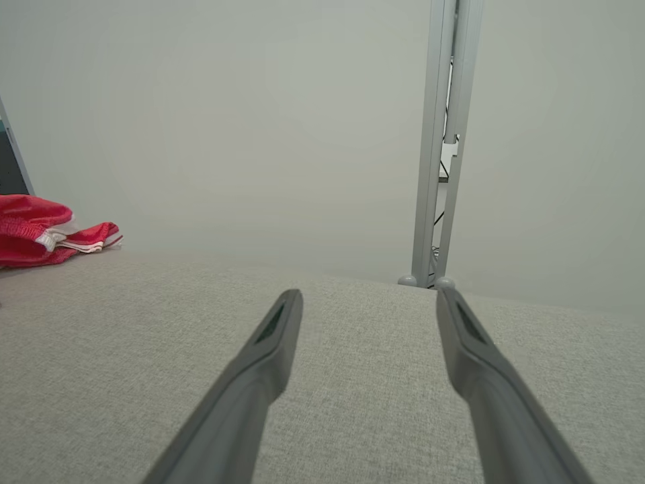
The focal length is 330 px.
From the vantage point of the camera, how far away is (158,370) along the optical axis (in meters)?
0.230

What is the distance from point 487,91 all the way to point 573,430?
0.458m

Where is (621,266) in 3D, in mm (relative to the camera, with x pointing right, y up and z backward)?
(479, -40, -475)

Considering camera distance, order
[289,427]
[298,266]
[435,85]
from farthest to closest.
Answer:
[298,266] > [435,85] > [289,427]

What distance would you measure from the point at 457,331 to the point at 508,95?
505 millimetres

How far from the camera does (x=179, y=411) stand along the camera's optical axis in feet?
0.649

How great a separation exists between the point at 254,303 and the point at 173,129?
517 mm

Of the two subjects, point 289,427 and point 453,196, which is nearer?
point 289,427

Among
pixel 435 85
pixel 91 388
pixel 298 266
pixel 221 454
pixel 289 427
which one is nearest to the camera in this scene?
pixel 221 454

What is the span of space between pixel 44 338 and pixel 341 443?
242 millimetres

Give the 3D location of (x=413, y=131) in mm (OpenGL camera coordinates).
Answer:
(147, 178, -525)

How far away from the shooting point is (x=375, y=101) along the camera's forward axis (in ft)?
1.737

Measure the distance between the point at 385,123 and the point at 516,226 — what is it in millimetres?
277

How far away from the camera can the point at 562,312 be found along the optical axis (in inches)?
11.77

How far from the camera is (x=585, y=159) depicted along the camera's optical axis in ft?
1.461

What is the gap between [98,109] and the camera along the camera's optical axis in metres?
0.735

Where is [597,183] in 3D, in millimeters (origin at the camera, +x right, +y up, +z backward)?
(412, 88, -450)

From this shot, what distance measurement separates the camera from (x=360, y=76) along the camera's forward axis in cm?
52.4

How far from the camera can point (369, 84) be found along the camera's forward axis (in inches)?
20.59

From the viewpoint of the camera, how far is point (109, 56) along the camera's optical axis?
26.65 inches

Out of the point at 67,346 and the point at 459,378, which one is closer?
the point at 459,378

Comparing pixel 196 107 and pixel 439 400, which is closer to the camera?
pixel 439 400

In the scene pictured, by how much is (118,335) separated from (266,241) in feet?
1.472
